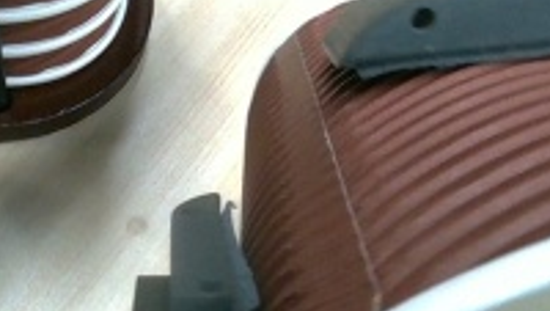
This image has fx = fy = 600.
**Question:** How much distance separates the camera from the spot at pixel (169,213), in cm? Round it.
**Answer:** 18 centimetres

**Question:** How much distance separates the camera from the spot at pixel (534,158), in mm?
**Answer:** 69 millimetres

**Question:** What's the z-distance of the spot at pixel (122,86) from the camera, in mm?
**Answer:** 192 millimetres

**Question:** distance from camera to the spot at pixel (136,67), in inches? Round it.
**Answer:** 8 inches

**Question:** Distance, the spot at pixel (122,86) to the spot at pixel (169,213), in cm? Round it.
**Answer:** 5 centimetres

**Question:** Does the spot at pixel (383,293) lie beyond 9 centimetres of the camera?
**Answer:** no

